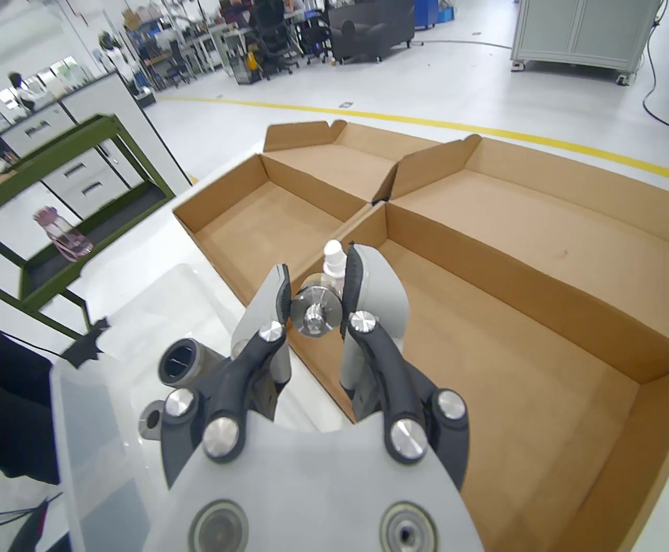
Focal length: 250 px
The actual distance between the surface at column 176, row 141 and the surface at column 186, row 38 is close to 3.6 meters.
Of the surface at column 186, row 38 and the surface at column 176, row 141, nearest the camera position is the surface at column 176, row 141.
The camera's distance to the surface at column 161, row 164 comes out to 1.9 meters.
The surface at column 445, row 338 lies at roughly 0.3 meters from the camera.
